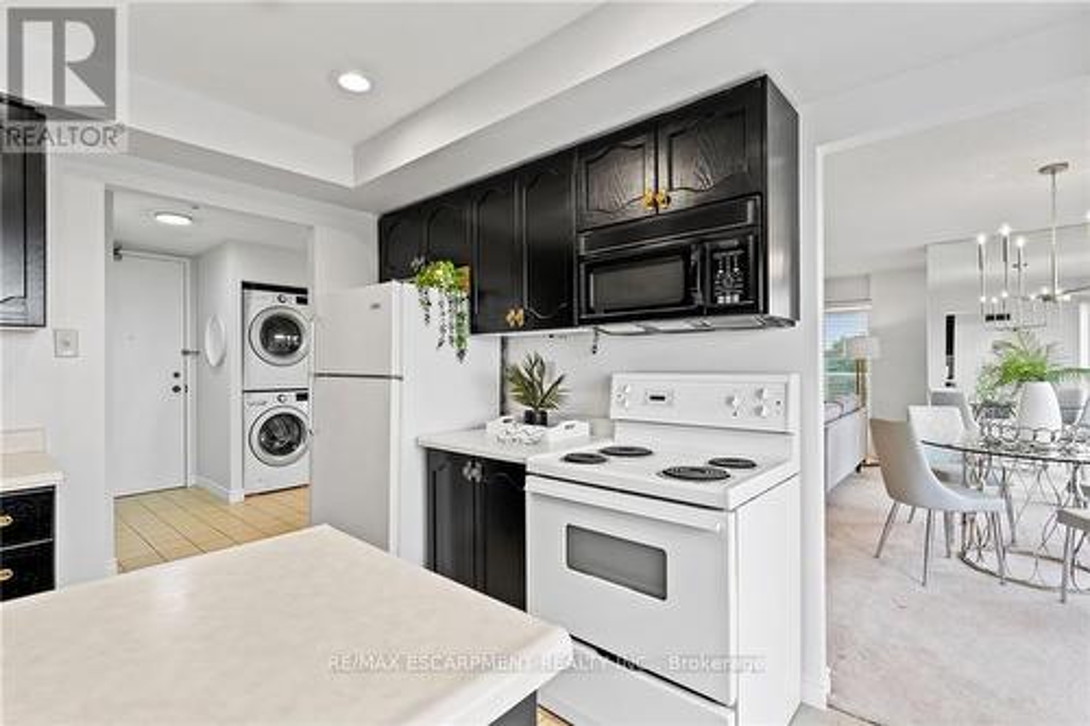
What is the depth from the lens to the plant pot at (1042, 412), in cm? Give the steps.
Edges: (1036, 381), (1036, 437)
Real size across the line of sight ~ 32.0 cm
Size in the image = 437 - 381 = 56 px
Focal length ~ 530 px
Depth = focal length * real size / size in the image = 530 * 32.0 / 56 = 302.9 cm
